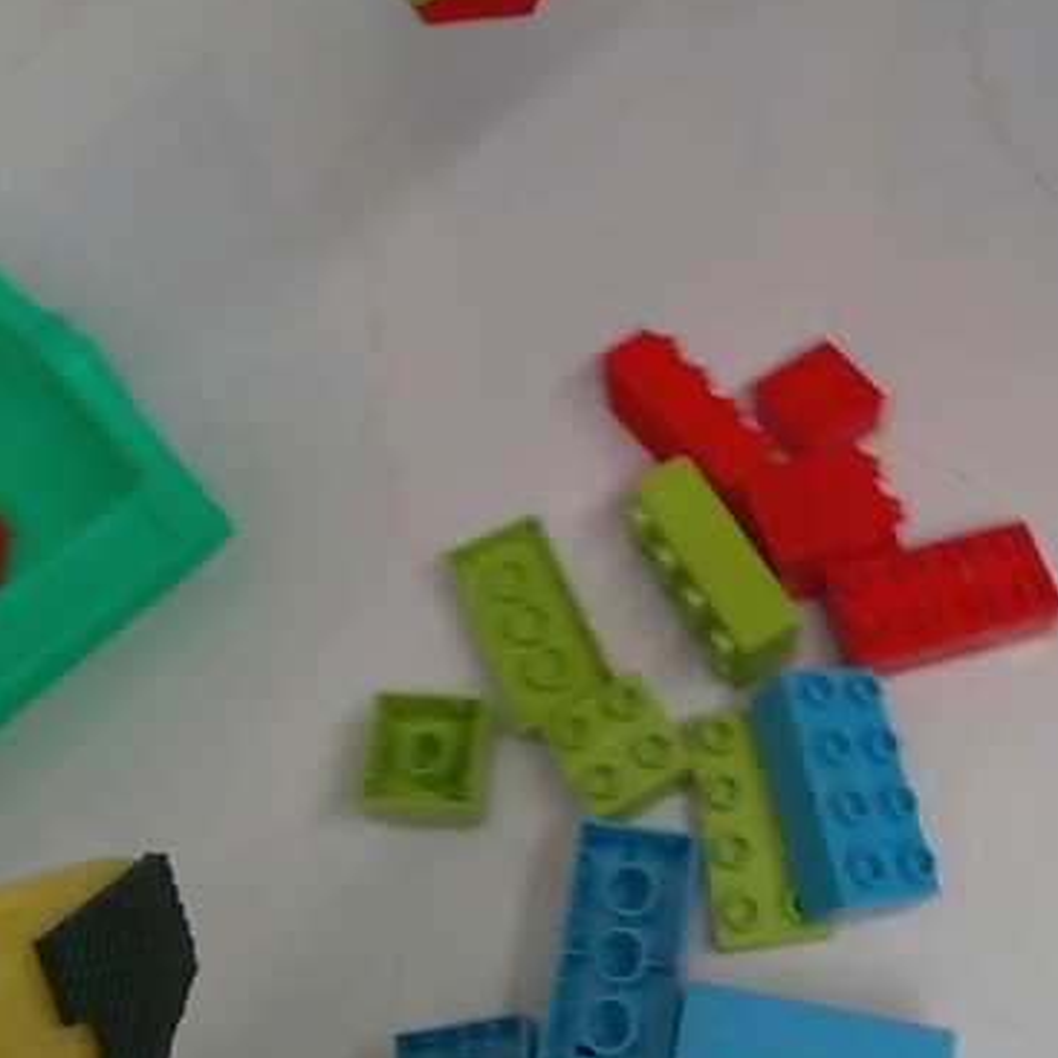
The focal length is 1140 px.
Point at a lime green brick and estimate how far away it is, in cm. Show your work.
Pixel: (755, 912)
Edge pixels: (746, 714), (775, 943)
Span in the image = sqrt((775 - 746)^2 + (943 - 714)^2) = 231 px
Physical span ≈ 6.1 cm
Depth = focal length * physical span / span in the image = 1140 * 6.1 / 231 = 30.1 cm
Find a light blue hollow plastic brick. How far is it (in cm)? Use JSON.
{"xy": [781, 1047], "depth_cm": 26.0}
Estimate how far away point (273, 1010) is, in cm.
29.6
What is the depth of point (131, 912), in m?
0.087
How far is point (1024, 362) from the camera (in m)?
0.395
